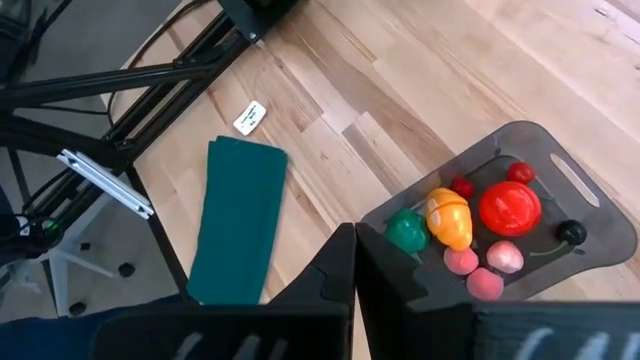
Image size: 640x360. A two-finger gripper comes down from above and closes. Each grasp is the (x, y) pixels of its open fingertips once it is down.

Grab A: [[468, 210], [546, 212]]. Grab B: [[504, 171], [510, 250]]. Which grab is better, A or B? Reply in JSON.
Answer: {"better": "B", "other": "blocked"}

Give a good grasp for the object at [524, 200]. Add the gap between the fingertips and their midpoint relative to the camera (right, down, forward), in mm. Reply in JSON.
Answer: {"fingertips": [[471, 194], [543, 226]], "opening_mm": 74, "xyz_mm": [187, 29, 337]}

